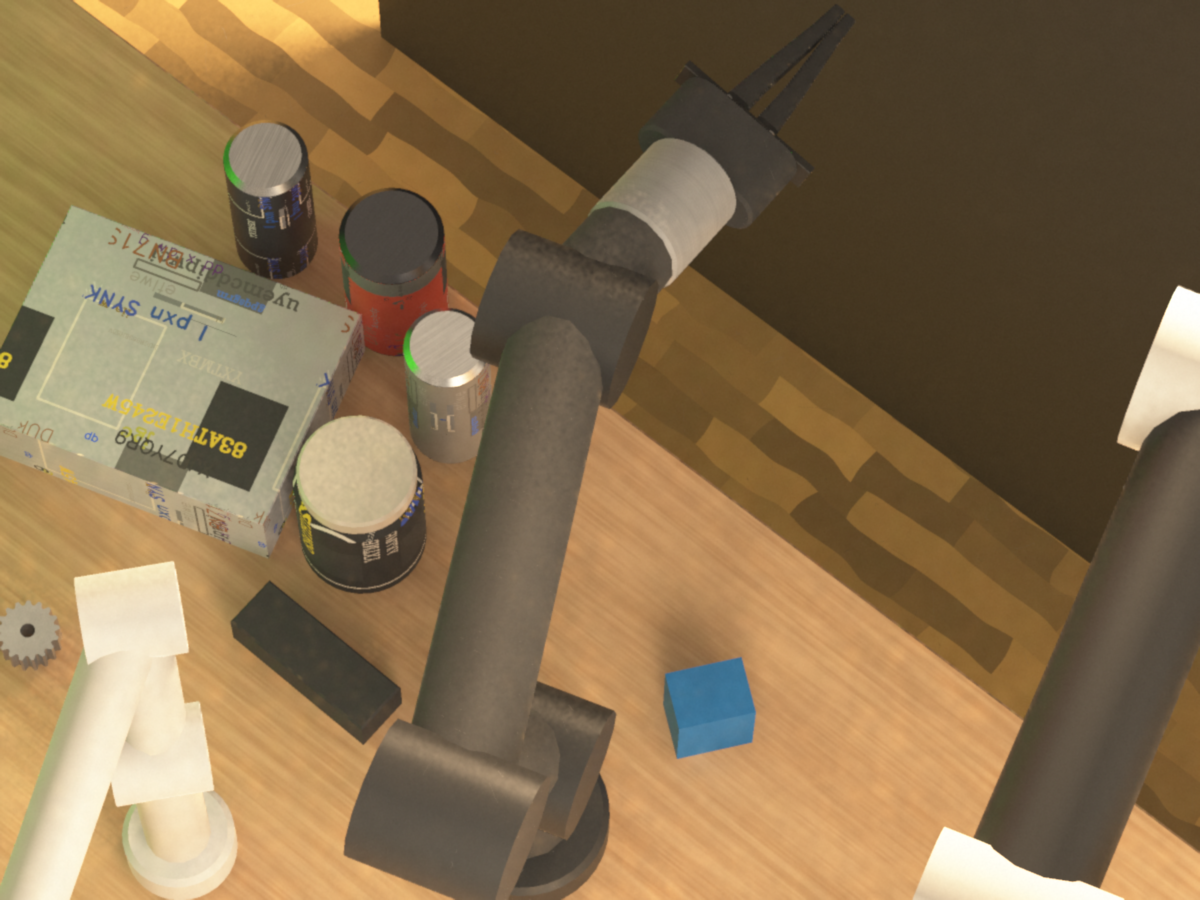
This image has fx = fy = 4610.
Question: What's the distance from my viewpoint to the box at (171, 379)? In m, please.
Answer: 2.90 meters

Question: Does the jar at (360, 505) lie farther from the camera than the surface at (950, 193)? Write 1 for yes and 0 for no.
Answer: 0

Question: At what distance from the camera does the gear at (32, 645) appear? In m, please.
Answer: 2.87 meters

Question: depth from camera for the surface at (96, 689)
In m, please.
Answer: 2.59 meters

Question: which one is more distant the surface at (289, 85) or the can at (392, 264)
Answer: the surface at (289, 85)

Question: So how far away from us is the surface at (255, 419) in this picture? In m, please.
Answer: 2.89 meters

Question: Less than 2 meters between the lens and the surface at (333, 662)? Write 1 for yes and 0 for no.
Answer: 0

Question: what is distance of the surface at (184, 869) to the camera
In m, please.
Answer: 2.80 meters

